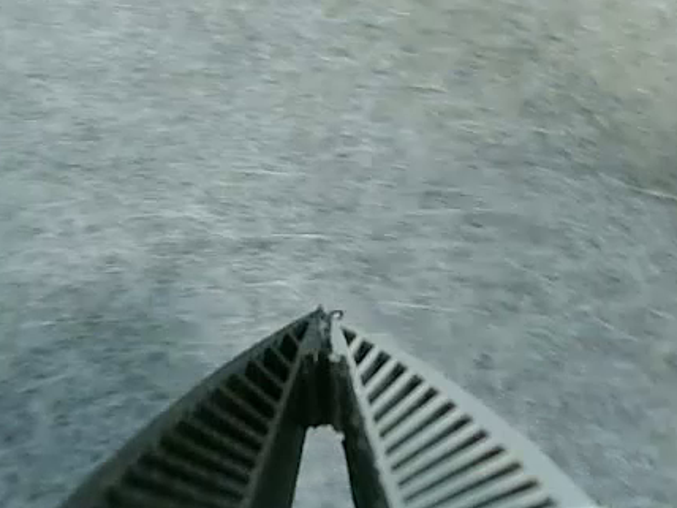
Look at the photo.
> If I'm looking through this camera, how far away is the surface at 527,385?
20.5 centimeters
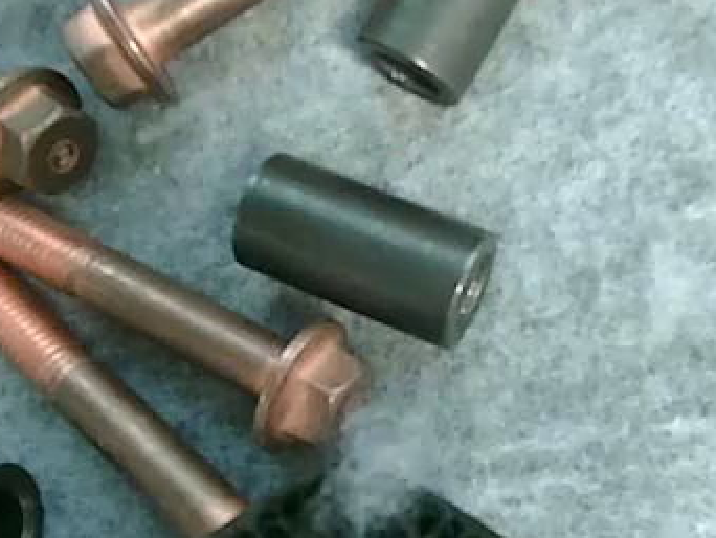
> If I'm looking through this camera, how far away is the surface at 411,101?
14.7 centimeters
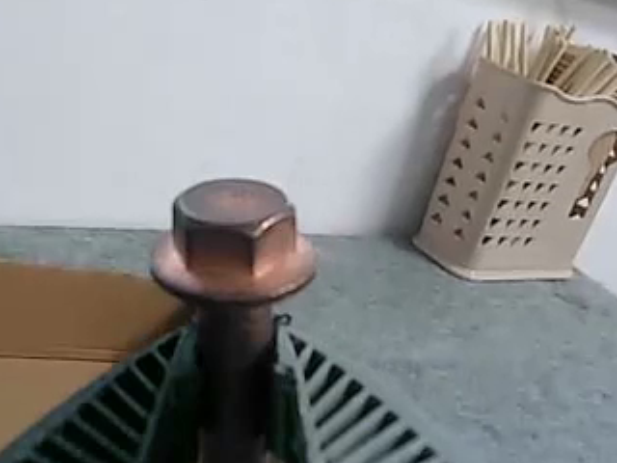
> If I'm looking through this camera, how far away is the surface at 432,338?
57.1 centimeters
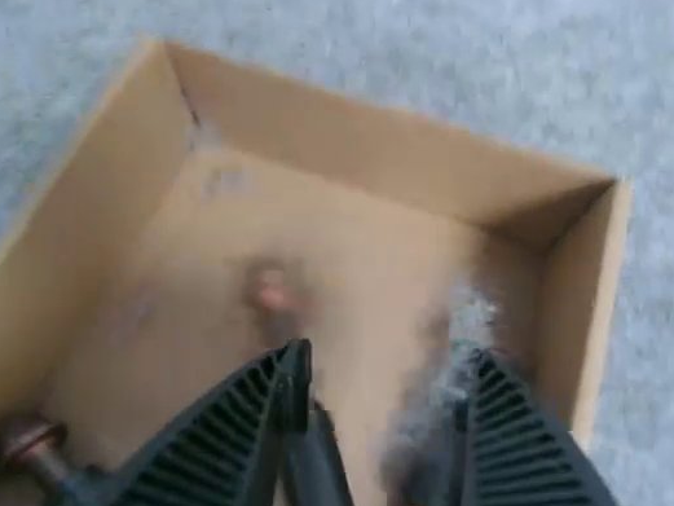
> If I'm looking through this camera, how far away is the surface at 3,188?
22.3 centimeters
